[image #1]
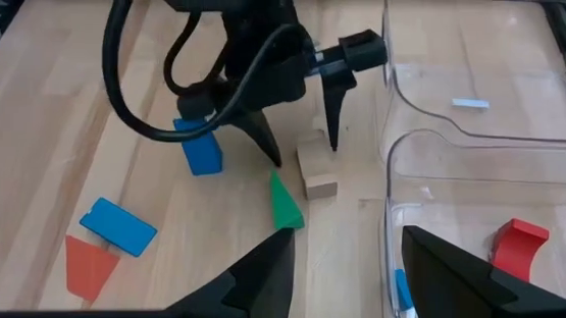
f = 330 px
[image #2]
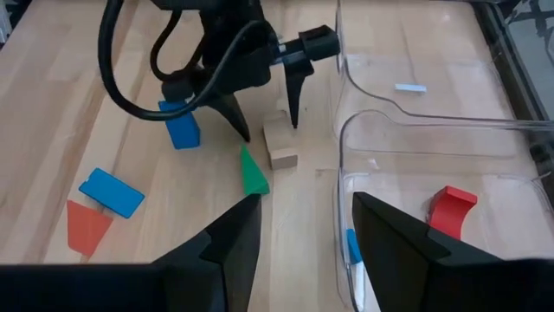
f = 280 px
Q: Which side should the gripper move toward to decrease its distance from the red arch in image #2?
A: right
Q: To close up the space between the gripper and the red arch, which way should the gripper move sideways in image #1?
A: right
